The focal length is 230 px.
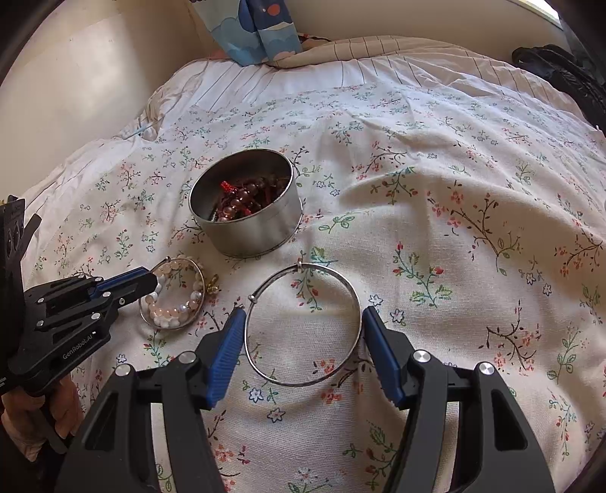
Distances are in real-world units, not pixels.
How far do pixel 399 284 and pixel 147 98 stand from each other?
3.502ft

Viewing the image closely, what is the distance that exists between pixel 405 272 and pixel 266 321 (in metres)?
0.099

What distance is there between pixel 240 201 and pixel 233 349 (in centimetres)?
14.9

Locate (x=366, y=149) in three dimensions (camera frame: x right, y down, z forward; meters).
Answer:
(0.066, -0.112, 0.225)

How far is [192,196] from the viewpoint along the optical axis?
0.194m

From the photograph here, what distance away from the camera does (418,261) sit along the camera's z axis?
14.6 cm

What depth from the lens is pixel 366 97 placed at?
355 mm

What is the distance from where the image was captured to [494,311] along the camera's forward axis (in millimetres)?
108

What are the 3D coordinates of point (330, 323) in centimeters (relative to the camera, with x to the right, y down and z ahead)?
(1.6, 4.2, 13.8)

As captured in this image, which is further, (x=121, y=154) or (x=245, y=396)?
(x=121, y=154)

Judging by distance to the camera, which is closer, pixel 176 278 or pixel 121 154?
pixel 176 278

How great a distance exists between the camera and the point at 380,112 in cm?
28.6

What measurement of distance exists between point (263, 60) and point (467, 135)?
0.832 meters

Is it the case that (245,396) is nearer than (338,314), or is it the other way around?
(245,396)

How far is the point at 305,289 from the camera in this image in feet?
0.523

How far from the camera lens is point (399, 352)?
0.079 m

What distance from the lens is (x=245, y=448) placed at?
0.088 m
